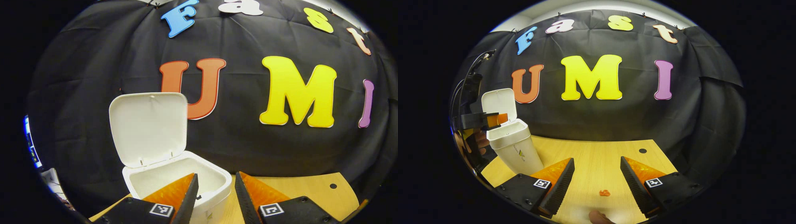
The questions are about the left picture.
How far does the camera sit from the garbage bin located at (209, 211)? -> 7 inches.
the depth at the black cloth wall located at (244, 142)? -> 18 inches.
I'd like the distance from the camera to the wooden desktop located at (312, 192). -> 10 inches.
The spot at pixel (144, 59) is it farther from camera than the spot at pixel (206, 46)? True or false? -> True.
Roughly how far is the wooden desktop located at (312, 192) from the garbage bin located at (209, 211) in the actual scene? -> 20 inches.
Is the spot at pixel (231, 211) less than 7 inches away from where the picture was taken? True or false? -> False.
